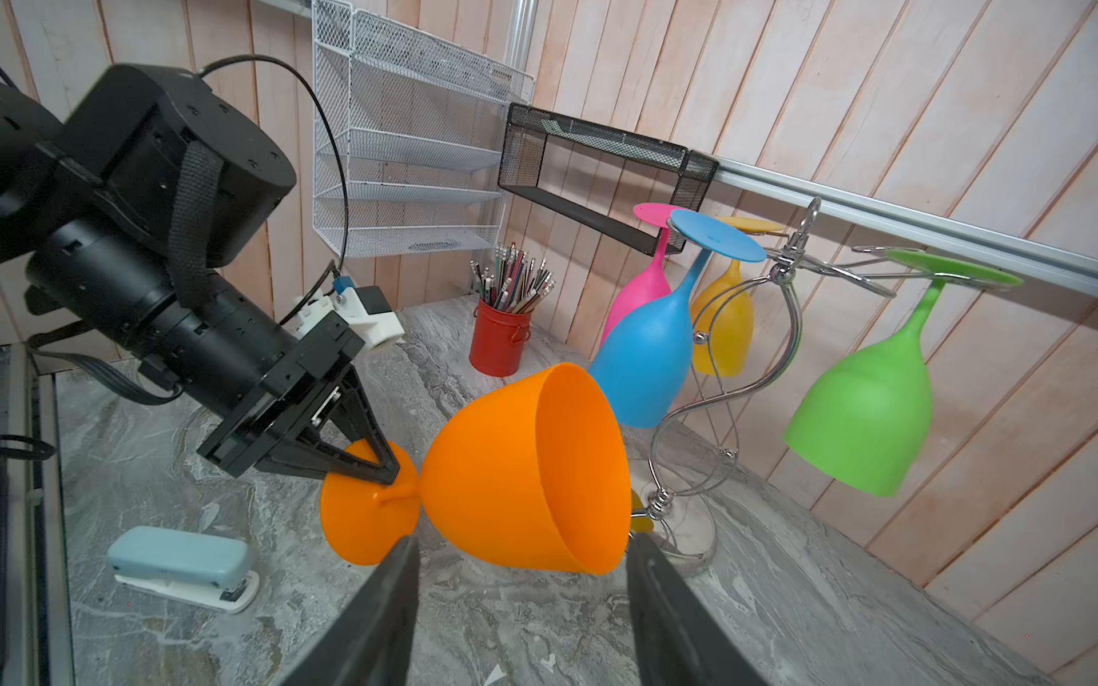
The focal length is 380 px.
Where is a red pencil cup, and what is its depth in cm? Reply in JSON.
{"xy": [501, 332], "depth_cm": 61.7}
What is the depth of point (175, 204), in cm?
17.1
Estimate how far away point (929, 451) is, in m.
0.492
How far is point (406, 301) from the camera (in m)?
0.874
